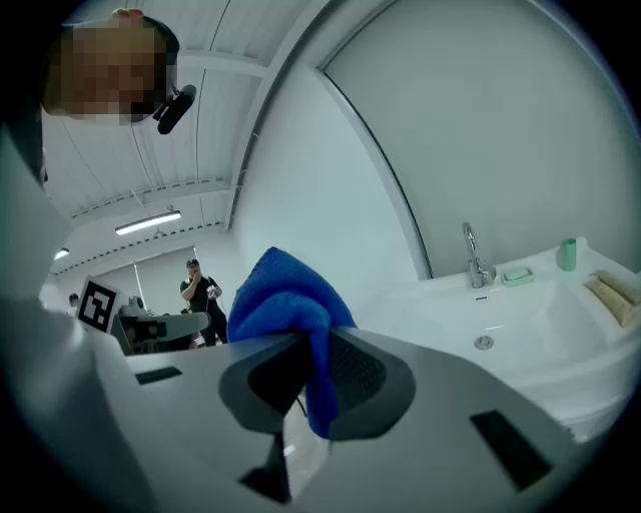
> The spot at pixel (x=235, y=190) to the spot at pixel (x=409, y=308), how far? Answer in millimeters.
~2961 mm.
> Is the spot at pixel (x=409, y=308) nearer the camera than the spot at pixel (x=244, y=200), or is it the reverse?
The spot at pixel (x=409, y=308).
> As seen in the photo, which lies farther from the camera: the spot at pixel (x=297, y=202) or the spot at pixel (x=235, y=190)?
The spot at pixel (x=235, y=190).
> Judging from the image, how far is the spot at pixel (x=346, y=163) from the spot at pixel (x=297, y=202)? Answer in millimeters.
~567 mm.
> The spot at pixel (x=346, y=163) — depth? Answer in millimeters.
~826 mm.
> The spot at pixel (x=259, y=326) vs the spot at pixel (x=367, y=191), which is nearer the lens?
The spot at pixel (x=259, y=326).
